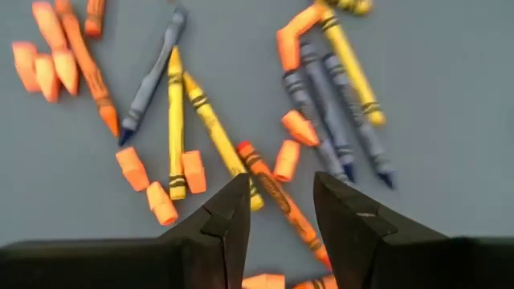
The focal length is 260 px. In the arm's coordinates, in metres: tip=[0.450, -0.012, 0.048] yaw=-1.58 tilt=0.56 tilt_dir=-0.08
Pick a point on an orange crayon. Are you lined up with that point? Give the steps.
Orange crayon: at (269, 186)
Spot straight below the gripper: (271, 189)
Error right in the picture ≈ -0.001 m
Error up in the picture ≈ 0.001 m
Picture right, in the arm's axes = (cos(yaw), sin(yaw)) = (cos(-1.58), sin(-1.58)) = (-0.009, -1.000)
Picture up, in the arm's axes = (-sin(yaw), cos(yaw)) = (1.000, -0.009)
Move = error right · picture right + error up · picture up = -0.001 · (-0.009, -1.000) + 0.001 · (1.000, -0.009) = (0.001, 0.001) m
Target = tip + move = (0.450, -0.012) + (0.001, 0.001) = (0.451, -0.011) m
Length of the move = √(0.001² + 0.001²) = 0.001 m
Lined up (within 0.02 m)? 0.001 < 0.02, so yes
